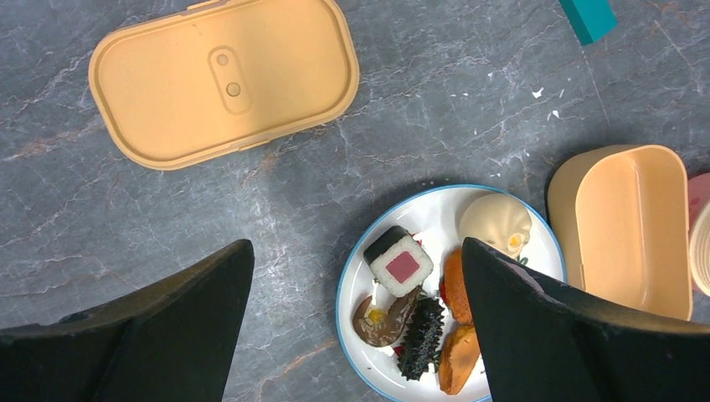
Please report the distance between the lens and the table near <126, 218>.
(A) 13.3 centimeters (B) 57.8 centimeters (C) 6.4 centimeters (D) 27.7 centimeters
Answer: D
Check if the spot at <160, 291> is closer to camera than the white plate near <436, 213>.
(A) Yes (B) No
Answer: A
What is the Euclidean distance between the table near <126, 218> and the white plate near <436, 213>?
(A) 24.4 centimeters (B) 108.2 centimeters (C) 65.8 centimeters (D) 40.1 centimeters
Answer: A
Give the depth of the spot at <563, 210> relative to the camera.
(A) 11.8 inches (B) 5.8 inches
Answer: A
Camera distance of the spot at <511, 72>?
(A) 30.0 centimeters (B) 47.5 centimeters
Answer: A
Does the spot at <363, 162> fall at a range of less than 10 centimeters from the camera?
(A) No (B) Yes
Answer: A
